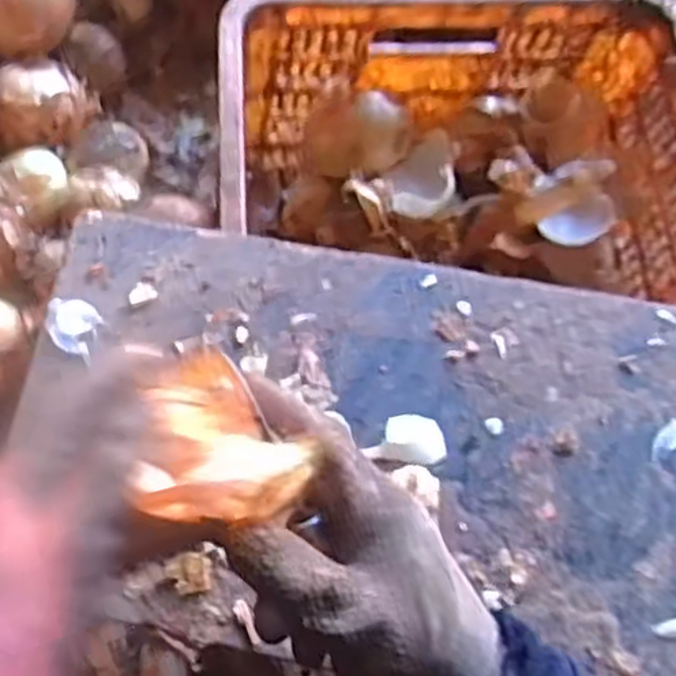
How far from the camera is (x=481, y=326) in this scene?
22.62 inches

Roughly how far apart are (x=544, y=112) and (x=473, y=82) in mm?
62

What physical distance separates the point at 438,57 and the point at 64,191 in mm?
373

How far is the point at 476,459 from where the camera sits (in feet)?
1.782

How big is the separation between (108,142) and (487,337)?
48.3 centimetres

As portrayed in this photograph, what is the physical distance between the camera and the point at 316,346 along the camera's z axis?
0.552 metres

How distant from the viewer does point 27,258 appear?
0.782 metres

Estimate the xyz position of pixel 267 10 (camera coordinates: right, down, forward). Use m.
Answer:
(-0.058, -0.254, 0.679)

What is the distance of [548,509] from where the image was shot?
539 mm

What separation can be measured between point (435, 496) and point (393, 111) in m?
0.367

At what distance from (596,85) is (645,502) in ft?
1.248

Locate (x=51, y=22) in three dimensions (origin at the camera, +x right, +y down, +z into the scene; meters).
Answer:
(-0.292, -0.322, 0.849)

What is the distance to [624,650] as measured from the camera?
20.43 inches

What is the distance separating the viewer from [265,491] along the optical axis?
1.154ft

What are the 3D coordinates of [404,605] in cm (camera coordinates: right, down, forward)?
(2.3, 10.6, 36.4)

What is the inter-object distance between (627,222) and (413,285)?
266mm

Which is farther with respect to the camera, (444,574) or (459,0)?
(459,0)

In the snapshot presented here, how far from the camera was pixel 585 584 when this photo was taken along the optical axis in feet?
1.729

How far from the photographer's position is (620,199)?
2.527 ft
